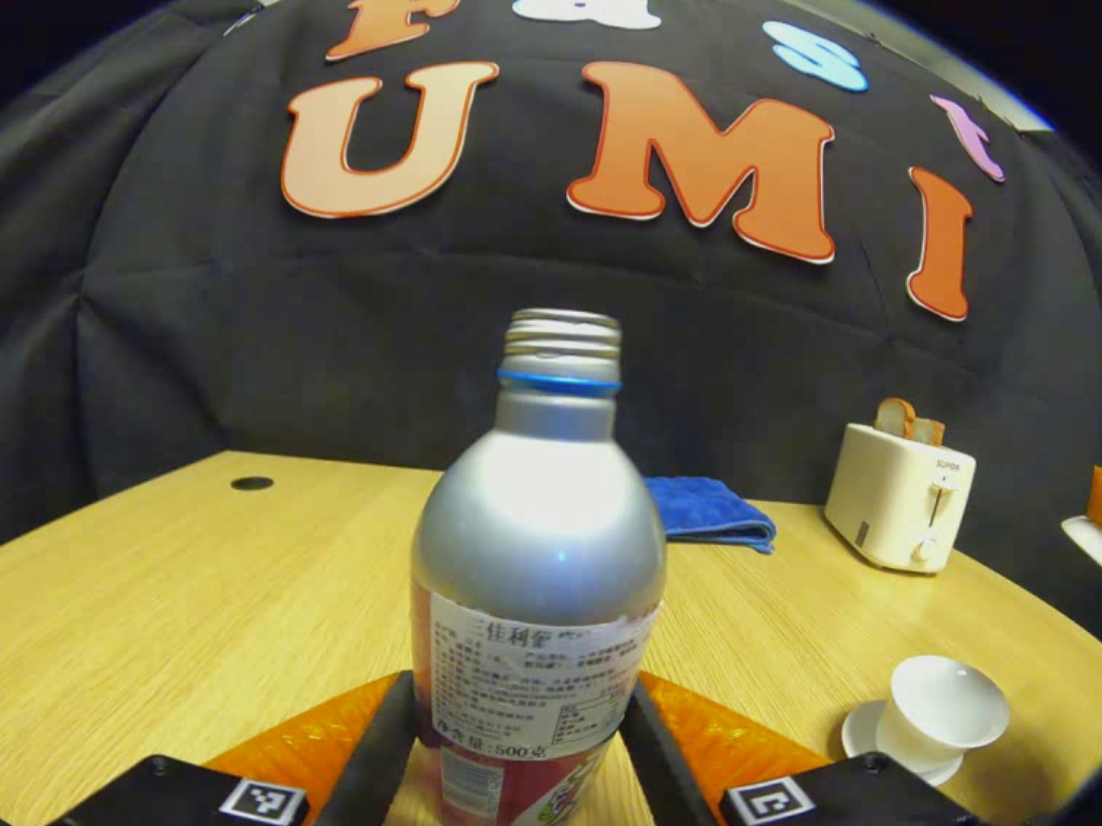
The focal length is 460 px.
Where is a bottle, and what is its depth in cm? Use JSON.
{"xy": [537, 579], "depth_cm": 8.8}
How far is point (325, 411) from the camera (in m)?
0.594
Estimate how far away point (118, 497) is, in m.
0.416
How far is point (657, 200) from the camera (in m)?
0.458
